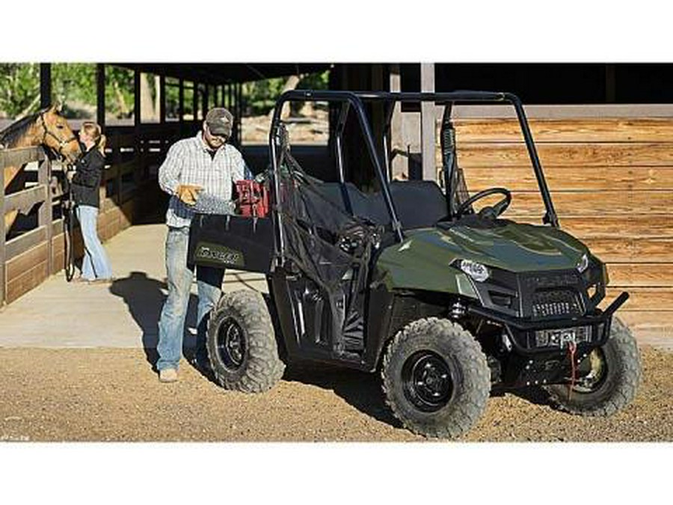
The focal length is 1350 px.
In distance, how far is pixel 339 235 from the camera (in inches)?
296

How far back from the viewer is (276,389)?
8242mm

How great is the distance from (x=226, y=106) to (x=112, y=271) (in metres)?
30.1

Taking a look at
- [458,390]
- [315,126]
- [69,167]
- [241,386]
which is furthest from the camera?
[315,126]

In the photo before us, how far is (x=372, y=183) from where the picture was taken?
16891 millimetres

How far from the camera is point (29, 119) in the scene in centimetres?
1352

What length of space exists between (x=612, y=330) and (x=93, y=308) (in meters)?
5.41

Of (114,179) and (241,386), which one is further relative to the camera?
(114,179)

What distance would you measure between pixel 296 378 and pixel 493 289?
2.20 meters

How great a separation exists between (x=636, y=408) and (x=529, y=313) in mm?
1254

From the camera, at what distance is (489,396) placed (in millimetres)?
7160

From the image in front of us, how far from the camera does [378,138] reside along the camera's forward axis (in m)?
15.2

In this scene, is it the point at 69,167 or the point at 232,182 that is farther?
the point at 69,167

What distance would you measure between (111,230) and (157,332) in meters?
6.80

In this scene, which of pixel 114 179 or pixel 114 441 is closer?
pixel 114 441

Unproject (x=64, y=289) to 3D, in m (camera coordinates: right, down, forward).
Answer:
(-2.52, 0.35, 12.48)

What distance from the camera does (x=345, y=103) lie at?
7.44 m

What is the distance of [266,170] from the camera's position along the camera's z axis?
8.01 metres

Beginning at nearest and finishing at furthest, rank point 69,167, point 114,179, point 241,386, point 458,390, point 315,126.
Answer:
point 458,390 → point 241,386 → point 69,167 → point 114,179 → point 315,126

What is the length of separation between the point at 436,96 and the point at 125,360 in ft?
10.0

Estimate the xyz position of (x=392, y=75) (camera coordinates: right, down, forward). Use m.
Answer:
(0.45, -1.44, 10.95)

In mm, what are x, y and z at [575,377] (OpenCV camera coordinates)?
(1288, 673, 7270)

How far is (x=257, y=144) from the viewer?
50.7m
